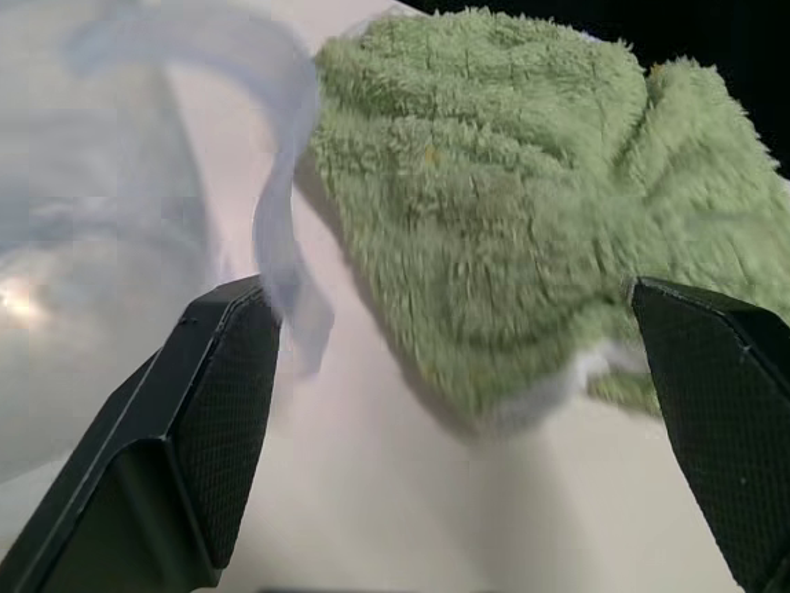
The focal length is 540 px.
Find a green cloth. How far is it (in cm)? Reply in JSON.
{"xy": [534, 208], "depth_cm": 12.6}
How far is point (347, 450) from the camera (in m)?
0.123
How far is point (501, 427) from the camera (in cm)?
12.6
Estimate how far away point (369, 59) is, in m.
0.187
